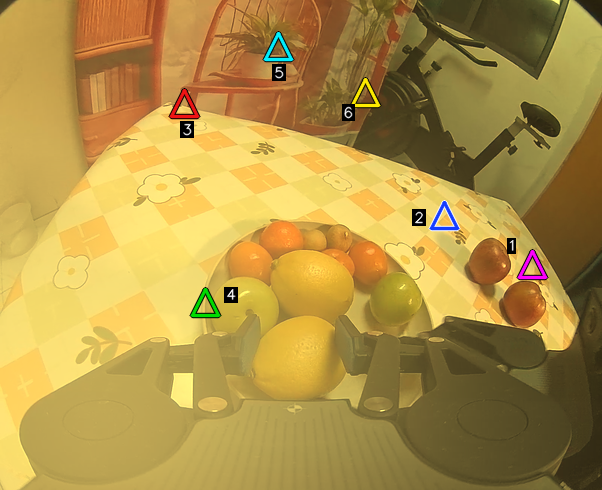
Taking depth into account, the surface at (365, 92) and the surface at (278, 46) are 0.569 m apart.
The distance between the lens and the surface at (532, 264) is 0.421 m.
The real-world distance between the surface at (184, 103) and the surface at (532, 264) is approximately 0.920 m.
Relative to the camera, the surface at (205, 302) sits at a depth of 0.187 m.
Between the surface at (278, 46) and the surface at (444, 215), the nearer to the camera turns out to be the surface at (444, 215).
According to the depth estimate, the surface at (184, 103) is 0.640 m from the camera.
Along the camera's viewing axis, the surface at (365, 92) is 1.101 m out.
